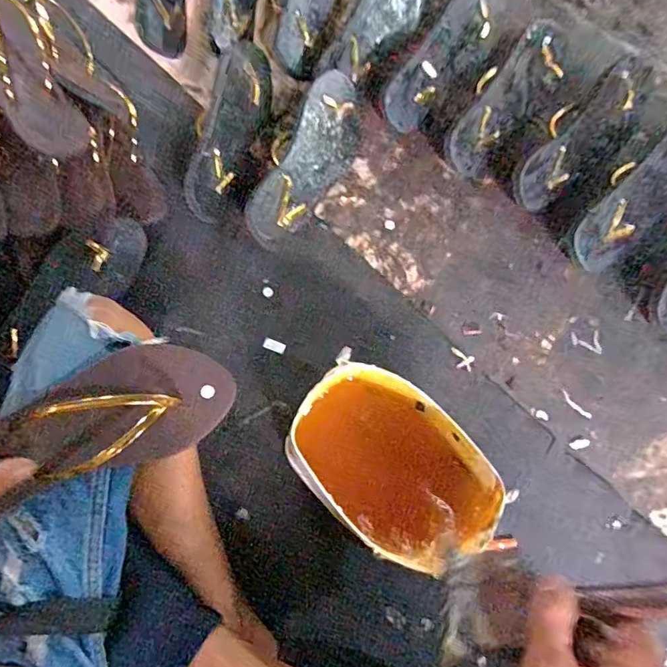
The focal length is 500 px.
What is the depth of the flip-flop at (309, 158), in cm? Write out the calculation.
Endpoints: (352, 82), (262, 246)
Real size: about 23.4 cm
Size in the image = sqrt((352 - 262)^2 + (246 - 82)^2) = 187 px
Distance from the camera = focal length * real size / size in the image = 500 * 23.4 / 187 = 62.6 cm
